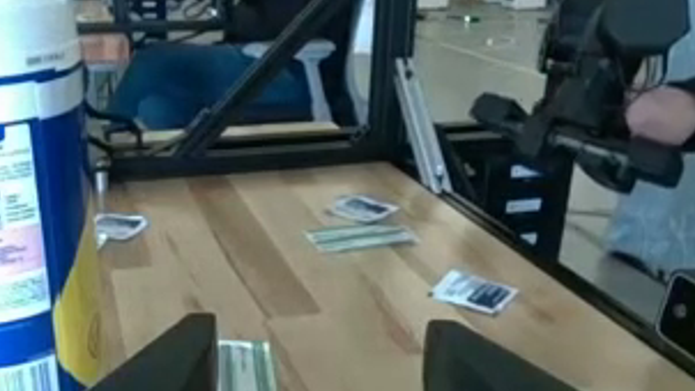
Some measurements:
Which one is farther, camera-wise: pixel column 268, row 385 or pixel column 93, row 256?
pixel column 268, row 385
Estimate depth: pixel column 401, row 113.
about 84.7 cm
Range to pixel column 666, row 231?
about 219.3 cm
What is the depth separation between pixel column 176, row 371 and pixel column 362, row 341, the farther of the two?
about 40.6 cm
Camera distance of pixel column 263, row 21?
about 189.5 cm
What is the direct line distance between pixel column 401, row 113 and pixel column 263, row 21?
about 113.7 cm
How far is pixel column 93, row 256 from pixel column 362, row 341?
about 19.2 cm
